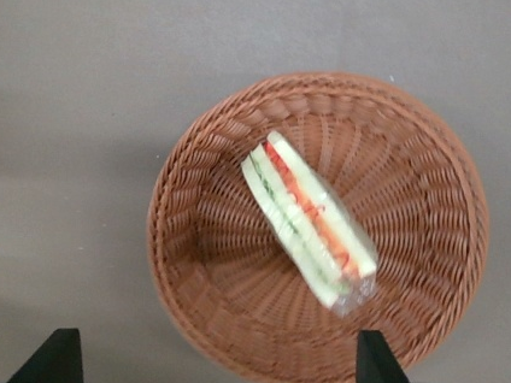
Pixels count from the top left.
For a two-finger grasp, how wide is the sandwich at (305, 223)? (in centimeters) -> The sandwich at (305, 223): about 5.4cm.
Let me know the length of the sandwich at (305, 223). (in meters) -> It's 0.156m long.
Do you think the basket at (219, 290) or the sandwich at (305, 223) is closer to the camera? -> Going with the sandwich.
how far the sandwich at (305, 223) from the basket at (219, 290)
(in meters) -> They're about 0.149m apart.
